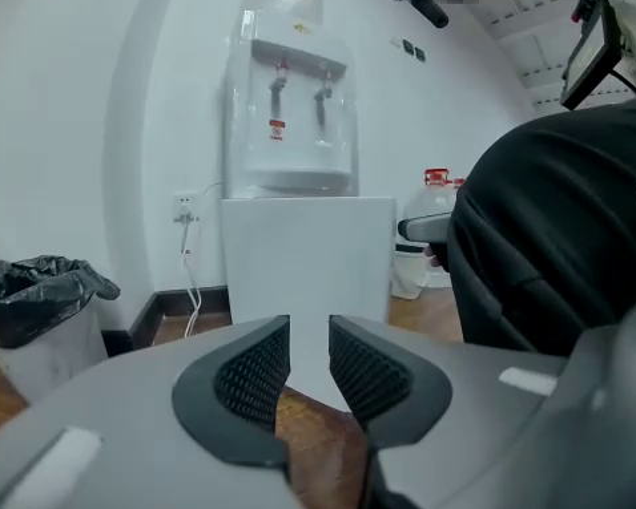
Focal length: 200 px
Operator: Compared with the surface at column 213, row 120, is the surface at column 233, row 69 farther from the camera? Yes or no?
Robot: No
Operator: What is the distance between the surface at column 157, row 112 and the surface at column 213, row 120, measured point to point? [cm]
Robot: 18.9 cm
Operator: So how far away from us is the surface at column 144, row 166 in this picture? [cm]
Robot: 45.5 cm
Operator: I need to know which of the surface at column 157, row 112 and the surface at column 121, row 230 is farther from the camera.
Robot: The surface at column 157, row 112
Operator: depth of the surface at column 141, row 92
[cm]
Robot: 34.8 cm
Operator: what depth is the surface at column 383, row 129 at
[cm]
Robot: 80.7 cm
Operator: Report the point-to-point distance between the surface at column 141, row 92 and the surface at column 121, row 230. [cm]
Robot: 42.7 cm
